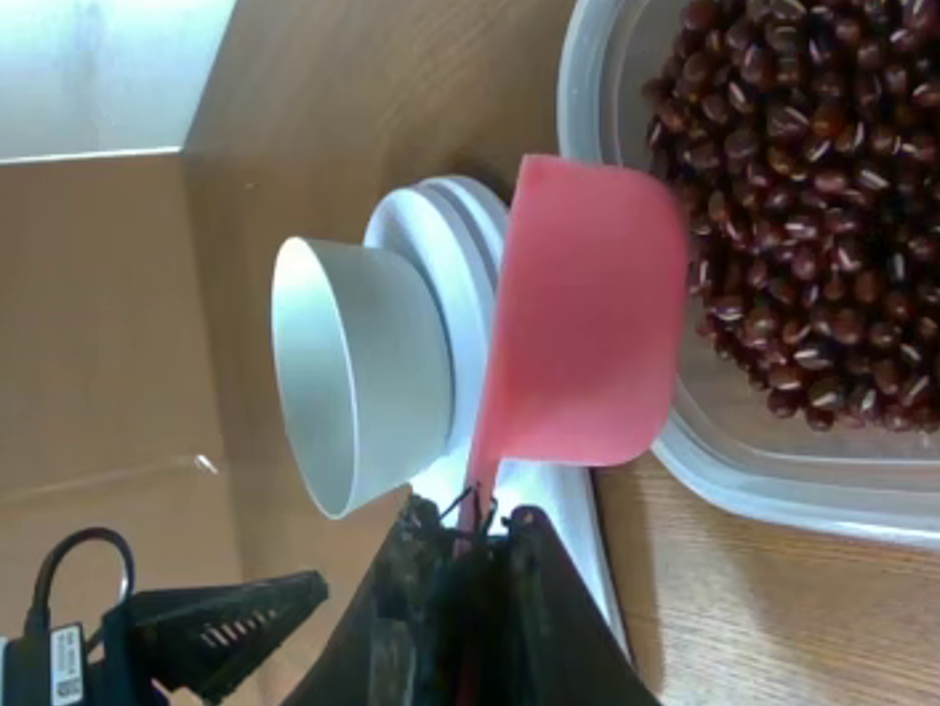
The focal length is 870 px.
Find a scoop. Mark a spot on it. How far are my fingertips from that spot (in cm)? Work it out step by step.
Where the fingertips would meet: pixel (489, 548), depth: about 9.5 cm
Scoop: pixel (584, 355), depth: about 10.8 cm
Forward = object depth - fingertip depth = 10.8 - 9.5 = 1.3 cm
Right of the fingertips: about 1.2 cm
Down from the fingertips: about -1.9 cm
Distance = sqrt(forward^2 + right^2 + down^2) = sqrt(1.3^2 + 1.2^2 + (-1.9)^2) = 2.6 cm
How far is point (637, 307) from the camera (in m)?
0.111
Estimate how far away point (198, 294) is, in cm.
115.2
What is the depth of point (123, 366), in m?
1.098
